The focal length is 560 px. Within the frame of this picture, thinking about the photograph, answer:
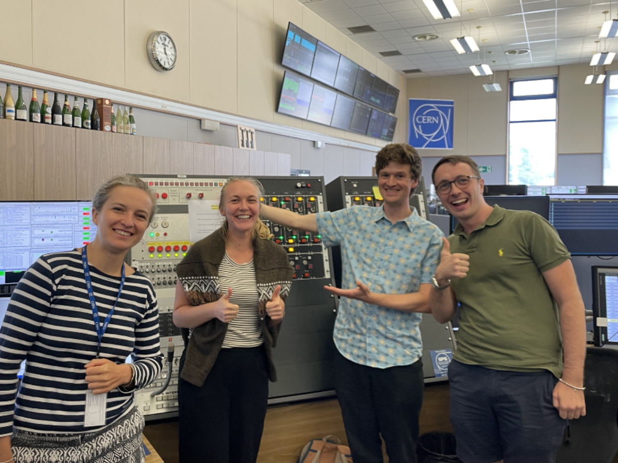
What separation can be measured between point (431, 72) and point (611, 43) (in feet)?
11.7

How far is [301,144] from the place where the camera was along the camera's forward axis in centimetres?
864

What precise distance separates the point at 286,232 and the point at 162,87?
3.25 metres

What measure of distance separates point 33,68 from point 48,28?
38cm

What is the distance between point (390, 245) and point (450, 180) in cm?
35

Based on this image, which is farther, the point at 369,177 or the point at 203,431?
the point at 369,177

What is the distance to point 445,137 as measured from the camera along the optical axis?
11.2 m

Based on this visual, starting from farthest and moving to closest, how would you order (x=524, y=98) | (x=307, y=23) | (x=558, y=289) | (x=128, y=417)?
(x=524, y=98), (x=307, y=23), (x=558, y=289), (x=128, y=417)

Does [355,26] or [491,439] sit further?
[355,26]

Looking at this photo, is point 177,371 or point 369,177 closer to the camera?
point 177,371

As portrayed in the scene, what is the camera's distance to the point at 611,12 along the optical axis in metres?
8.53

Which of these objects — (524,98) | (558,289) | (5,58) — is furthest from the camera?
(524,98)

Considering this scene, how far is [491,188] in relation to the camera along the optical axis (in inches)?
180

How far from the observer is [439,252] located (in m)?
2.18

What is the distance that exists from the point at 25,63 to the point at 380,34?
689cm

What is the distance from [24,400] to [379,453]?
135cm

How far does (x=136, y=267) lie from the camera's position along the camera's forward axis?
2.59 m

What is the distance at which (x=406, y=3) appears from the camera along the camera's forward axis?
800 cm

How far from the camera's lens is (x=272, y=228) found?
2.93 m

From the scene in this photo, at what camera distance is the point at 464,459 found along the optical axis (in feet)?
6.83

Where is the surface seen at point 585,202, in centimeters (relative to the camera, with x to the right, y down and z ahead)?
(163, -17, 335)

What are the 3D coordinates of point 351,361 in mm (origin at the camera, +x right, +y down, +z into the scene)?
(163, 502, 2159)

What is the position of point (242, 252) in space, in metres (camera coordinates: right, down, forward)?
(-0.25, 0.08, 2.08)
